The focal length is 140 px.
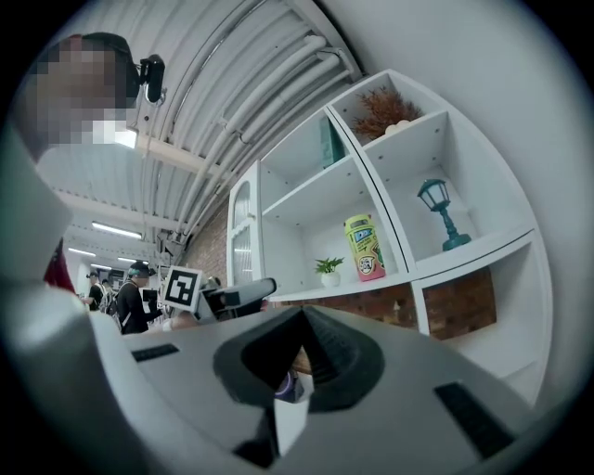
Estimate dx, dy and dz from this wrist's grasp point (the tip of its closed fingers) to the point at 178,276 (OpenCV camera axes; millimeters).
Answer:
(-183, 12, 67)

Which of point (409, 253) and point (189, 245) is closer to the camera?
point (409, 253)

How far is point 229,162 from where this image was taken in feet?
4.151

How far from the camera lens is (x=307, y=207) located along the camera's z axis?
0.541 meters

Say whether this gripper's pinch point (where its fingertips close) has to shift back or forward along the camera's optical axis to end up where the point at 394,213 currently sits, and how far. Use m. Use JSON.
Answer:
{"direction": "forward", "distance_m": 0.142}

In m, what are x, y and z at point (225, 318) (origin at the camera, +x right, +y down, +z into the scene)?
(-0.117, 0.130, 0.184)

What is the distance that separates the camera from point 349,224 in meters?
0.375

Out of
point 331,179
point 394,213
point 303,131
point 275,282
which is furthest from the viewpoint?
point 303,131

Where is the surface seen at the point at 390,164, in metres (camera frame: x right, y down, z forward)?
(0.276, -0.217, 0.359)

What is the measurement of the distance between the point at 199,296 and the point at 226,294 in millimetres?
43

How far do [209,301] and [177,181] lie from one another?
2552 millimetres

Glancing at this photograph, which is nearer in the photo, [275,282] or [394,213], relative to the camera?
[275,282]

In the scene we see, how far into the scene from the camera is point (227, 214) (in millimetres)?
1631

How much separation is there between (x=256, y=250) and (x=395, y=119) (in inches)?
25.99

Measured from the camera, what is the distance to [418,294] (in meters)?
0.200

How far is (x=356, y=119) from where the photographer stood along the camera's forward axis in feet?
1.528

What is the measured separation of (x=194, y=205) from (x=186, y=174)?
59.4 cm

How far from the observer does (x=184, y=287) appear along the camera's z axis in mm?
169

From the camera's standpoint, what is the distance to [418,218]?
0.388m

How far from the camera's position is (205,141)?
1.309 meters

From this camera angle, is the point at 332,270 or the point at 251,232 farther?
the point at 251,232

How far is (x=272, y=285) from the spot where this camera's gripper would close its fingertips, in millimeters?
106

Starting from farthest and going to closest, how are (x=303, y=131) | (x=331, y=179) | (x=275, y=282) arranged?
(x=303, y=131) → (x=331, y=179) → (x=275, y=282)

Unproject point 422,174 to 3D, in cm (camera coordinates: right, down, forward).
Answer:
(44.6, -22.0, 38.8)

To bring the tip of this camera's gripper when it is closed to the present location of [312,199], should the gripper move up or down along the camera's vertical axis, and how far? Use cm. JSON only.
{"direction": "up", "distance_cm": 18.2}

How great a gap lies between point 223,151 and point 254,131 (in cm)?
74.2

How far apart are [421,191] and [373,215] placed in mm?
217
